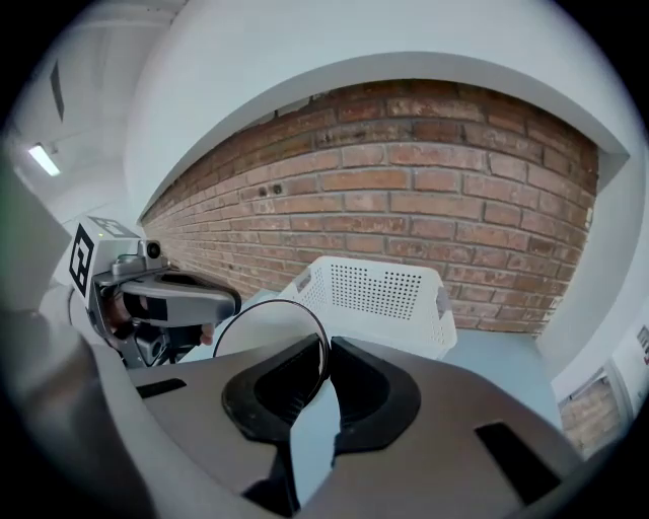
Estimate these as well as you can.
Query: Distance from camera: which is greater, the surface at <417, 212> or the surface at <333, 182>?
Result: The surface at <333, 182>, by depth.
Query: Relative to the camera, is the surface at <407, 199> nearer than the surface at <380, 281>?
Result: Yes
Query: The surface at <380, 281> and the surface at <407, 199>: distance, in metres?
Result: 0.247 meters or so.
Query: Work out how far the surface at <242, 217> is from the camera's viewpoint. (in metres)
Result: It's roughly 0.591 meters from the lens.
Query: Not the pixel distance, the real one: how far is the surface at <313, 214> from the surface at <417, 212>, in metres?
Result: About 0.294 meters.
